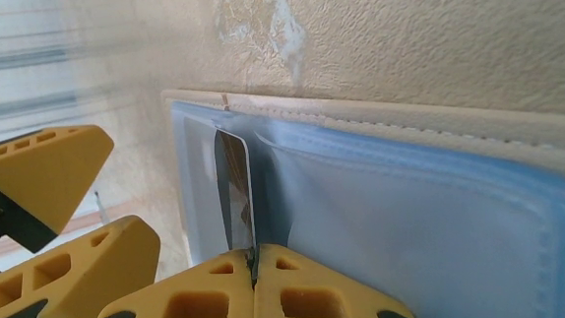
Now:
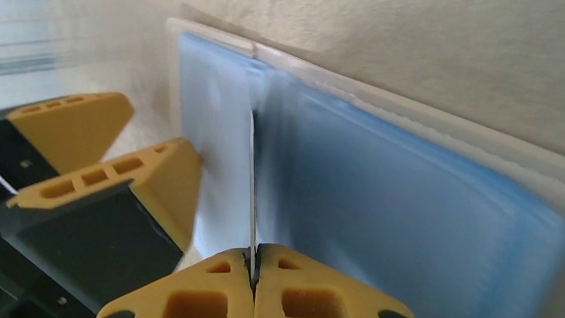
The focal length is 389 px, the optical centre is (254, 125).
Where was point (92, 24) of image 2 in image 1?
[97, 33]
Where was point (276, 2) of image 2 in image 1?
[302, 92]
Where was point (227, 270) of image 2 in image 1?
on the gripper
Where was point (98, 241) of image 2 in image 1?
out of view
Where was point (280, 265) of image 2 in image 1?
on the gripper
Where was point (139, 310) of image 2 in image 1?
on the gripper
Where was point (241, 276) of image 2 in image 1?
on the gripper
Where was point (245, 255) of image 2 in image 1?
on the gripper
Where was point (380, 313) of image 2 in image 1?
on the gripper
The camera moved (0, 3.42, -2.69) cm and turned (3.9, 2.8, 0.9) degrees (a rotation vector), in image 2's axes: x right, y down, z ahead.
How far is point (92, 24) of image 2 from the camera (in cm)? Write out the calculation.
Same point in image 1: (97, 33)
Lens distortion: small
Without the rotation = (97, 33) rotated by (-3.9, -2.8, -0.9) degrees = (76, 62)
Parallax in y = 62 - 24 = 38 px
Pixels from centre = 62 - 125 = -63 px
Depth = (focal length * move down - pixels from centre * move ahead) / parallax = (389 * 3.42 - (-63) * (-2.69)) / 38 = (1330.38 - 169.47) / 38 = 1160.91 / 38 = 30.6 cm
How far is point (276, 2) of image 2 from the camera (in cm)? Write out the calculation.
Same point in image 1: (302, 92)
Lens distortion: small
Without the rotation = (302, 92) rotated by (-3.9, -2.8, -0.9) degrees = (282, 118)
Parallax in y = 118 - 2 = 116 px
Pixels from centre = 118 - 125 = -7 px
Depth = (focal length * move down - pixels from centre * move ahead) / parallax = (389 * 3.42 - (-7) * (-2.69)) / 116 = (1330.38 - 18.83) / 116 = 1311.55 / 116 = 11.3 cm
